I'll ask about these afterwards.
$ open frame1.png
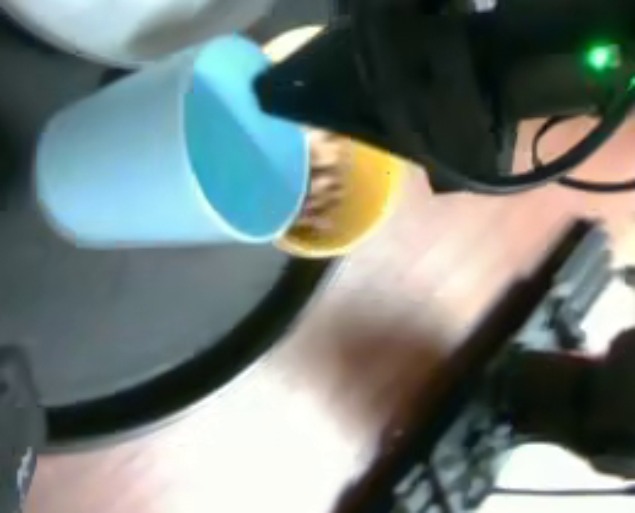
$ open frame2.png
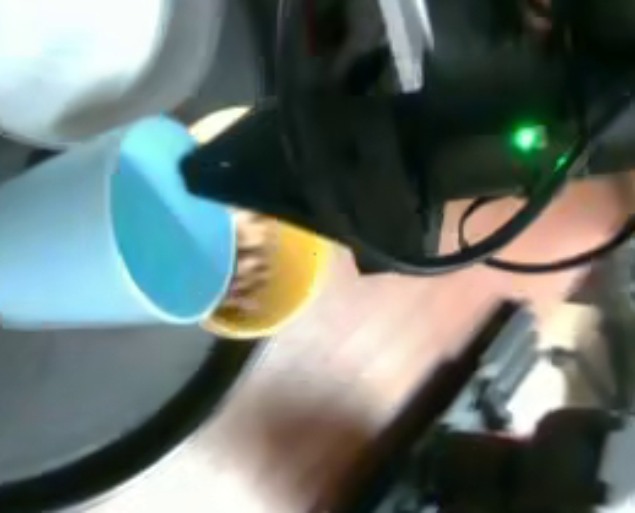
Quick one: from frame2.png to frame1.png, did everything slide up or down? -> up
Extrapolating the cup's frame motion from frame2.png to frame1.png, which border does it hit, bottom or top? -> top
